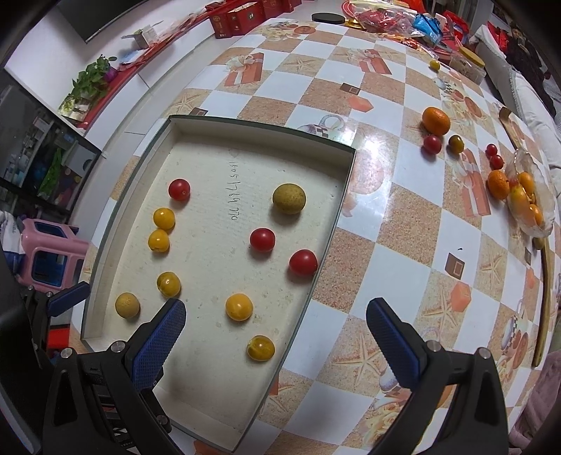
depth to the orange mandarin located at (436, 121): 169 mm
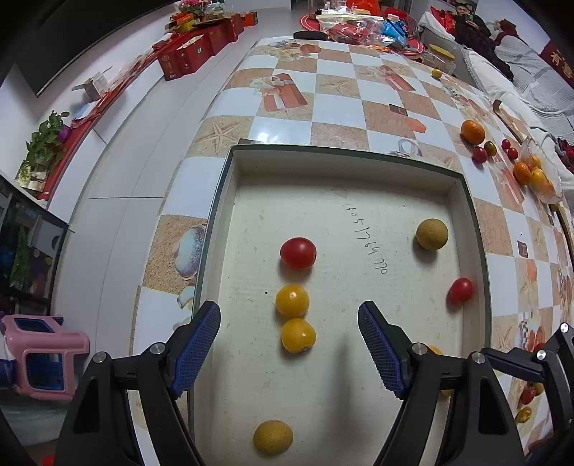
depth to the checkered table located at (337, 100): 232 mm
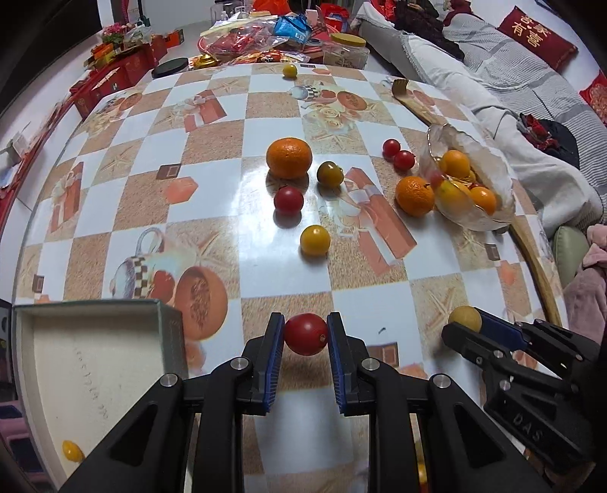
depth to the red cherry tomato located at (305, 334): 108 mm
